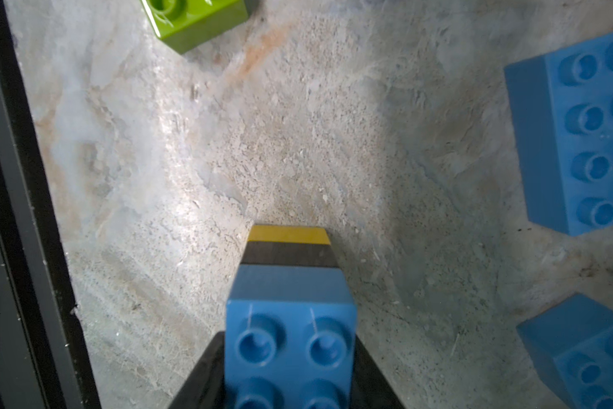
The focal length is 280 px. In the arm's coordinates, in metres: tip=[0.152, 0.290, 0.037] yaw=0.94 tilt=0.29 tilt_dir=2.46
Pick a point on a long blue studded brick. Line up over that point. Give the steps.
Long blue studded brick: at (581, 99)
Going straight down, the gripper lands at: (280, 345)
Gap right in the image ~ 0.101 m
Gap up in the image ~ 0.076 m
Image right, in the arm's axes = (cos(yaw), sin(yaw)) = (cos(0.94), sin(0.94)) = (0.590, 0.808)
Image up, in the arm's axes = (-sin(yaw), cos(yaw)) = (-0.808, 0.590)
Move = gap right * image right + gap up * image up = 0.101 * (0.590, 0.808) + 0.076 * (-0.808, 0.590) = (-0.002, 0.126) m
Goal = tip + move = (0.152, 0.290) + (-0.002, 0.126) = (0.150, 0.416) m
Length of the move = sqrt((-0.002)**2 + 0.126**2) = 0.126 m
Lined up to begin with (within 0.02 m)? 0.126 >= 0.02, so no
